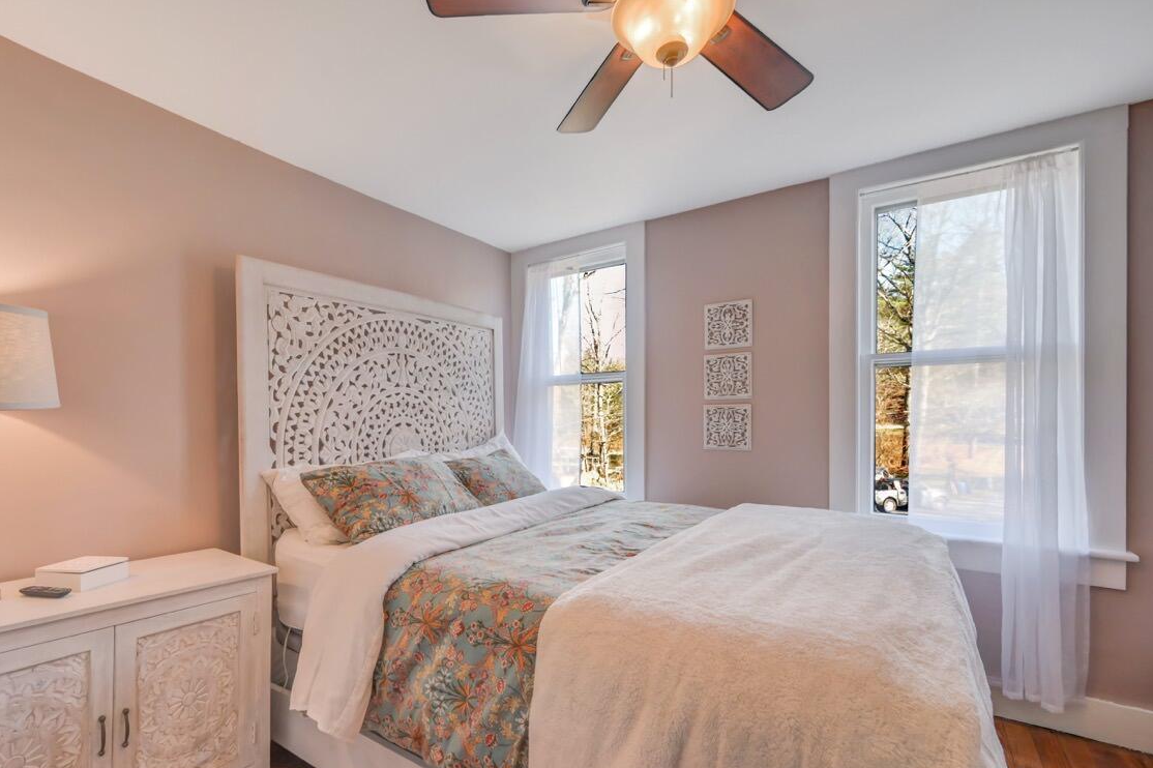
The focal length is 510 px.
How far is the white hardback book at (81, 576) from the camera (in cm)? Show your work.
Edges: (33, 582), (129, 563)
True size ~ 28.0 cm
Size in the image = sqrt((129 - 33)**2 + (582 - 563)**2) = 98 px
Distance = focal length * true size / size in the image = 510 * 28.0 / 98 = 145.7 cm
